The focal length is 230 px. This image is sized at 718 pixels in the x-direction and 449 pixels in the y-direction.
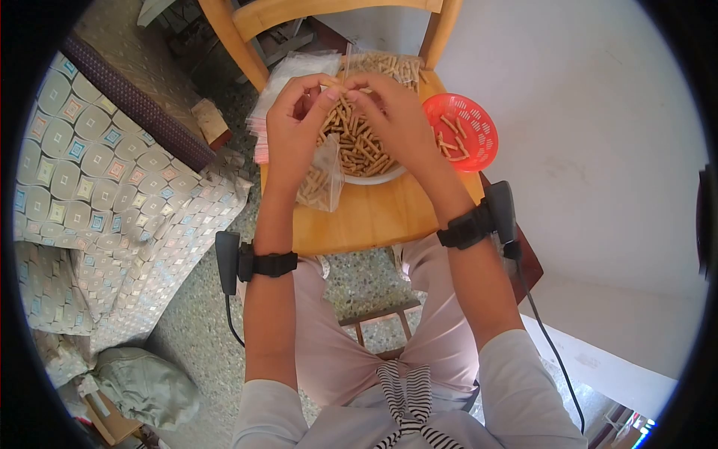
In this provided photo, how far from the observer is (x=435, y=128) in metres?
0.41

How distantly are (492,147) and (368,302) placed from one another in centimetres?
66.3

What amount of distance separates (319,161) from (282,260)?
0.17 m

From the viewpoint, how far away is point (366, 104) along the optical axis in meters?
0.23

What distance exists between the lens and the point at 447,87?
0.63 meters

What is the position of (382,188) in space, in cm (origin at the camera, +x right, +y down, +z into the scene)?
(3.1, -6.2, 40.8)

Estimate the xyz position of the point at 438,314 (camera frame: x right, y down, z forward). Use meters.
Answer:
(0.116, 0.144, 0.331)

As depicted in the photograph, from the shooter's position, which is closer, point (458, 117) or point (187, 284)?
point (458, 117)

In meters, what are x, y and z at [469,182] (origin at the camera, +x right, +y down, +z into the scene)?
(0.204, -0.078, 0.412)

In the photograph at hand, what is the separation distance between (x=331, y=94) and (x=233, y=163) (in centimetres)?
65.4

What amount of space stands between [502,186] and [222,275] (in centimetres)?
33.2

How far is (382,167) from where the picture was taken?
389mm

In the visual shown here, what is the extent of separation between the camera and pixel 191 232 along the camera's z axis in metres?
0.58

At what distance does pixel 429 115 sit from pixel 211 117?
48.0cm

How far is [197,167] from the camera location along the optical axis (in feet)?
1.33

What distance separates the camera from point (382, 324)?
808 mm

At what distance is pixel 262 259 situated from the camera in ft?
0.77

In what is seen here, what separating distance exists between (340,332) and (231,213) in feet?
1.93

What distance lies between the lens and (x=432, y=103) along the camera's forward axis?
0.38m
